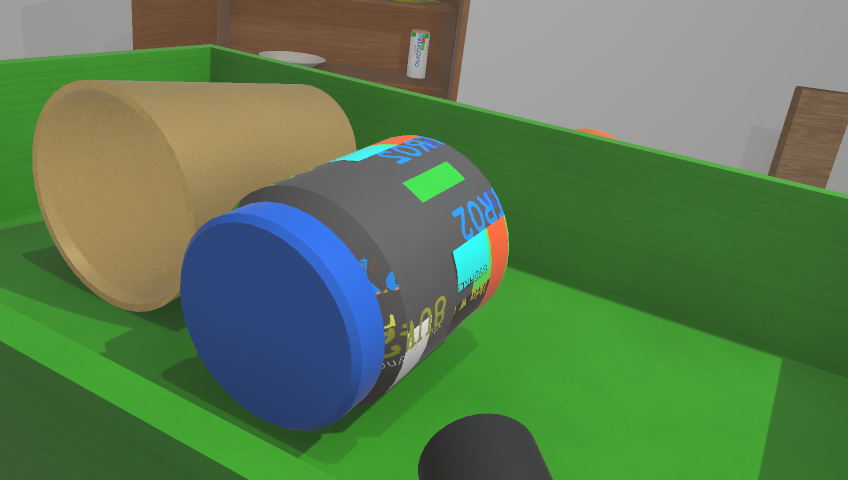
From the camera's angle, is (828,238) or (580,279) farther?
(580,279)

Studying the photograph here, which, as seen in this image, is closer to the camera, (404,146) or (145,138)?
(404,146)

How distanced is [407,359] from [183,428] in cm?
10.8

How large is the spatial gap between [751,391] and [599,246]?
90mm

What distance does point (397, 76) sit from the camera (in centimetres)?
208.2

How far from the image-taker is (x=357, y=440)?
0.223 meters

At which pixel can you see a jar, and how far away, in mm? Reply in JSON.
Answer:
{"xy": [342, 278], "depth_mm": 190}

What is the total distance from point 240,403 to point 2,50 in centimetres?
296.0

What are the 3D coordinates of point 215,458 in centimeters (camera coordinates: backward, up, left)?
(-10.4, -3.1, 3.0)

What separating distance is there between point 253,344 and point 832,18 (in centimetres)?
337.9

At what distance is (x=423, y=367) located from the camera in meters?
0.266

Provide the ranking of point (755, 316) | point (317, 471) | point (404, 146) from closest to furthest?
point (317, 471), point (404, 146), point (755, 316)

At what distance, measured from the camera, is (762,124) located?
3114mm

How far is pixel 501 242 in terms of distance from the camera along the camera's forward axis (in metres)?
0.254

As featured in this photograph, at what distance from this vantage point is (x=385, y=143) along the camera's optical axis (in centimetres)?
25.6

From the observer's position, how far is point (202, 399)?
0.232 m

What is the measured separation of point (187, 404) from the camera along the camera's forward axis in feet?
0.377

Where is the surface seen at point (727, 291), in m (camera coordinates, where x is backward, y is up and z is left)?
(-0.311, -0.022, -0.130)
